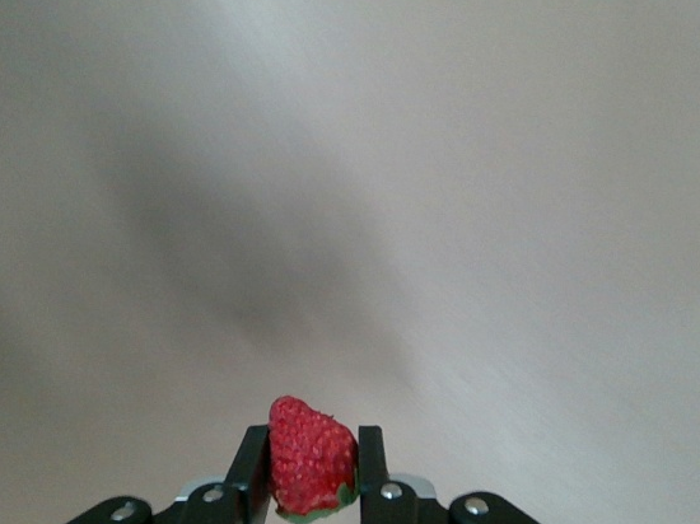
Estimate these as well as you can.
For this image, determine the depth of point 43,3.
(A) 47.9 cm (B) 27.6 cm (C) 15.9 cm (D) 9.1 cm
(B) 27.6 cm
camera to the strawberry at 309,461 distance pls
(A) 7.0 cm (B) 13.3 cm
(B) 13.3 cm
Estimate the camera's range to point 425,178.
(A) 54.3 cm (B) 12.2 cm (C) 114.6 cm (D) 25.8 cm
(D) 25.8 cm
